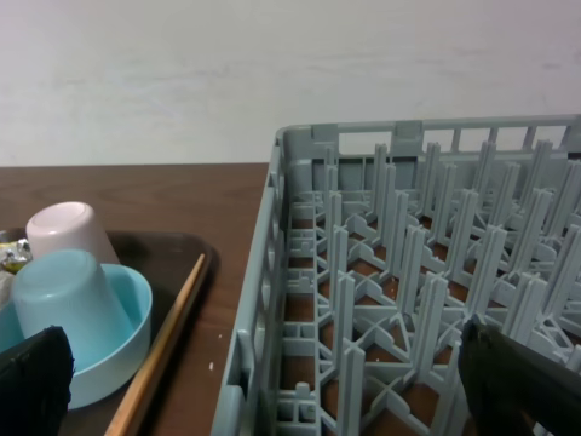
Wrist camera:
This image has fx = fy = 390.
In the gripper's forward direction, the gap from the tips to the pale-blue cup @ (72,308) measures 0.13m.
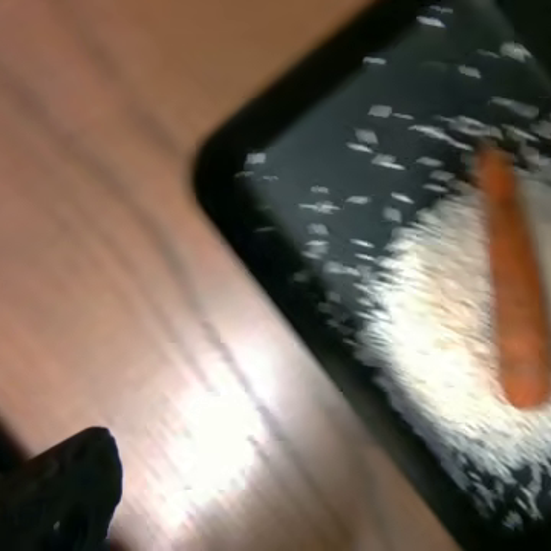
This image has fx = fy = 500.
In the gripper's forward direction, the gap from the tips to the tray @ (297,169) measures 0.19m.
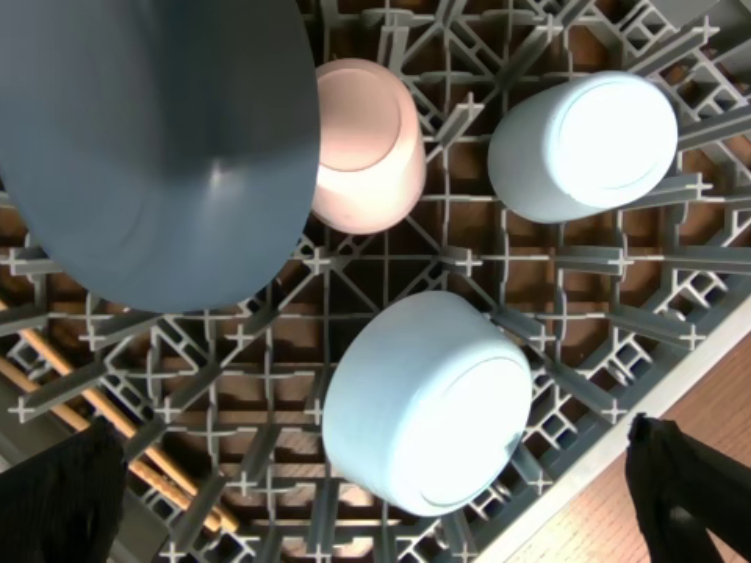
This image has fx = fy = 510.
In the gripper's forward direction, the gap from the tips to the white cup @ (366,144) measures 0.15m.
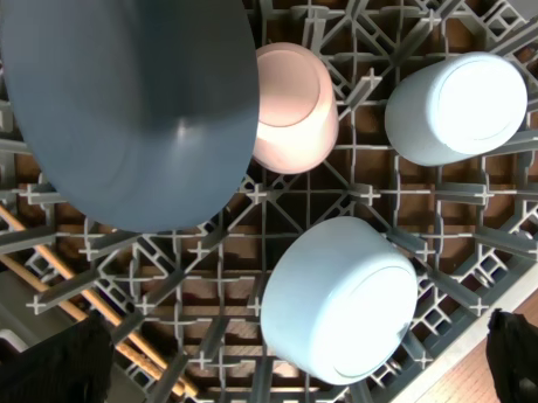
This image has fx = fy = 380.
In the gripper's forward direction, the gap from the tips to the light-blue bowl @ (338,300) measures 0.11m.
